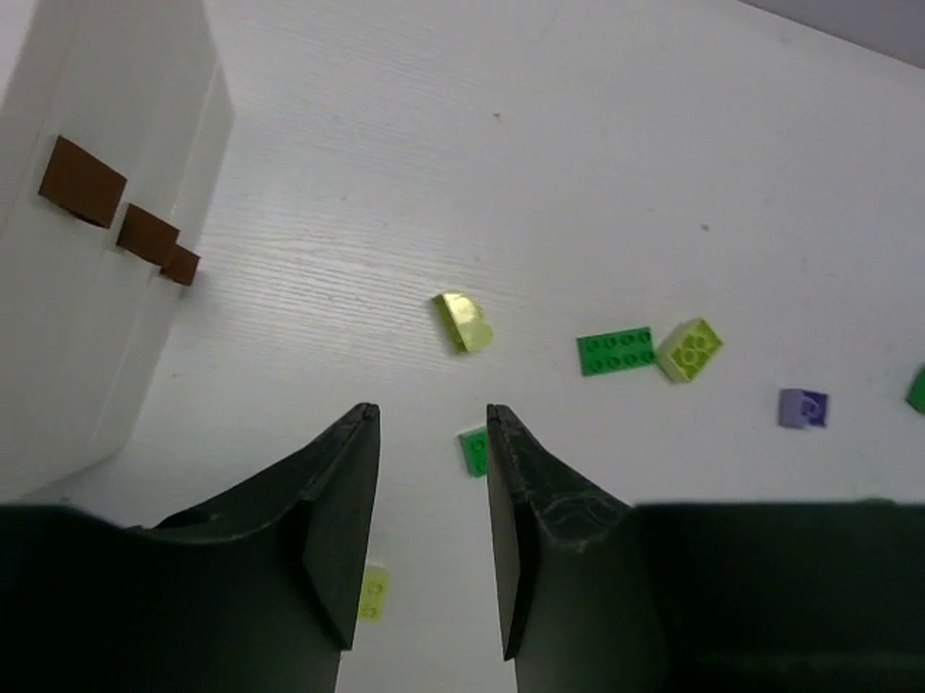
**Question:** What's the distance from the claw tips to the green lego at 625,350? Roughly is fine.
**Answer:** about 34 cm

